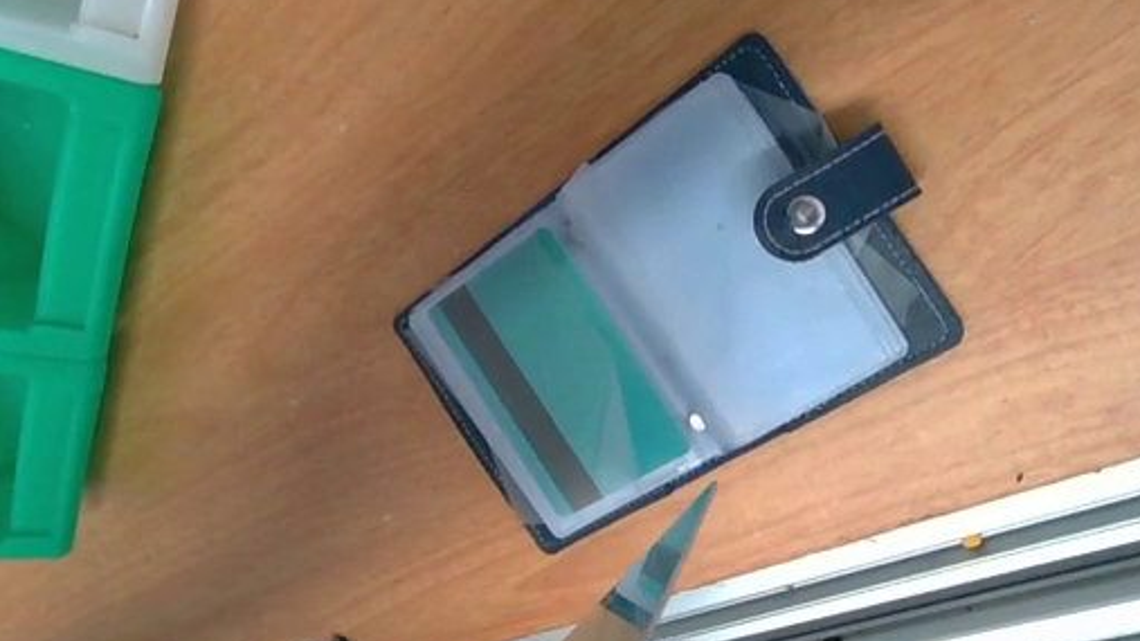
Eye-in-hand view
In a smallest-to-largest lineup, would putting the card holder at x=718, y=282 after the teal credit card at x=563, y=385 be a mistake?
No
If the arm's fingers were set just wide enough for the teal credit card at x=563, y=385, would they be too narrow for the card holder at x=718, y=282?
Yes
